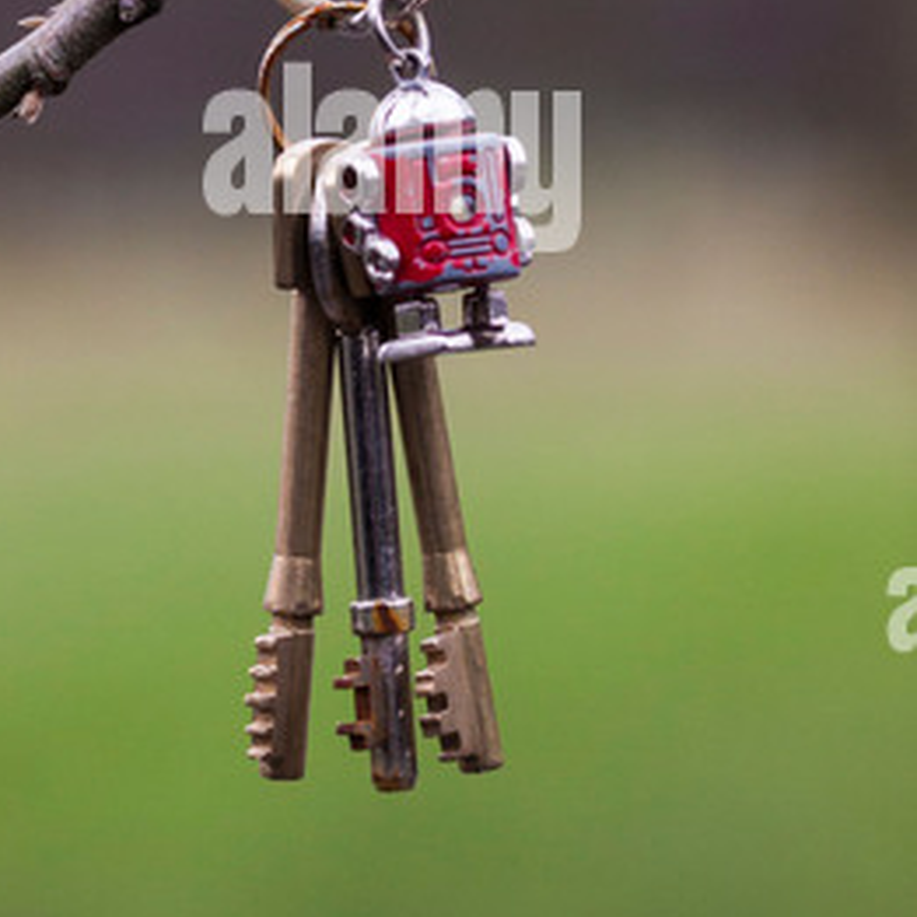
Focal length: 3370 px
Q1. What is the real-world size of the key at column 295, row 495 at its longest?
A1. 6.8 cm

